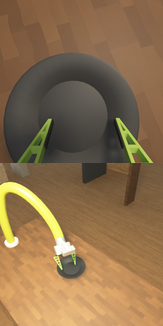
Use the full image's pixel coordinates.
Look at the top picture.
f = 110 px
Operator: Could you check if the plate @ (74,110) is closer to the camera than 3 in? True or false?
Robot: false
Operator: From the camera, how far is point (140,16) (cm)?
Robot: It's roughly 17.6 cm from the lens.
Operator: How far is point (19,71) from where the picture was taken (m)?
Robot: 0.160 m or so.
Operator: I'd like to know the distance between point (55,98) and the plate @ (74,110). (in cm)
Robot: I'd say 3.0 cm.
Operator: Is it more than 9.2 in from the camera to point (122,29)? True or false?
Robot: false
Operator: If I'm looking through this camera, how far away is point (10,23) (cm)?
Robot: 17.1 cm, roughly.
